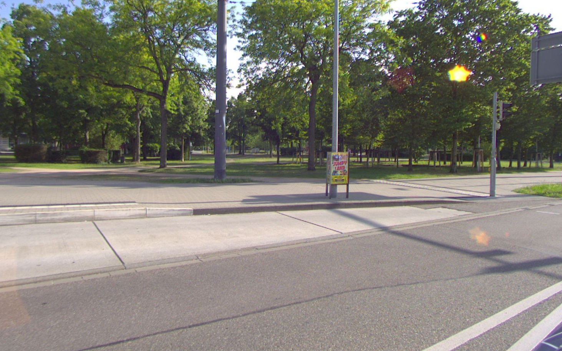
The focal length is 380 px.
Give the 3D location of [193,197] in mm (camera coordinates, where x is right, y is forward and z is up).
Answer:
(-2331, 10001, -556)

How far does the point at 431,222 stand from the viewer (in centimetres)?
861

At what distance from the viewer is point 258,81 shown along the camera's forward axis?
21347 mm

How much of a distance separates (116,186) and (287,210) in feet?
21.5

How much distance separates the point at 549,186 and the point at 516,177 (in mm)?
3711

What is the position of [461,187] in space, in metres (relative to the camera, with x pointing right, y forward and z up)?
(6.90, 15.41, -0.41)

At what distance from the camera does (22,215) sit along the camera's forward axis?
6558mm

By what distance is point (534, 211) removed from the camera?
10639 mm

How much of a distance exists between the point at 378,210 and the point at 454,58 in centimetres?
1662

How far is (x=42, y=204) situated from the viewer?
757cm

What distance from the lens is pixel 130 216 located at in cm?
750

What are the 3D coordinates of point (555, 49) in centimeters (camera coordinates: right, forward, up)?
(1088, 1598, 487)

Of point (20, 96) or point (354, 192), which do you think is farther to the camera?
point (20, 96)

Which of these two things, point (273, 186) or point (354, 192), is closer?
point (354, 192)

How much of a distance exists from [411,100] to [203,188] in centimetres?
1675

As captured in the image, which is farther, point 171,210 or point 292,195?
point 292,195

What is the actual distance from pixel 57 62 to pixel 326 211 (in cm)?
1860

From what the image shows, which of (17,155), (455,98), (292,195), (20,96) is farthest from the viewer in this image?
(20,96)

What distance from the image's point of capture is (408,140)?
22499 millimetres

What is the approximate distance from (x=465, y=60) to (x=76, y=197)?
2024 cm

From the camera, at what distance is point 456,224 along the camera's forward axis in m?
8.42

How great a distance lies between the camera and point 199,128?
1601 inches

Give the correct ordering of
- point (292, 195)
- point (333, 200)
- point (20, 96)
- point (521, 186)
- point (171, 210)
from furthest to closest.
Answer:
point (20, 96)
point (521, 186)
point (292, 195)
point (333, 200)
point (171, 210)
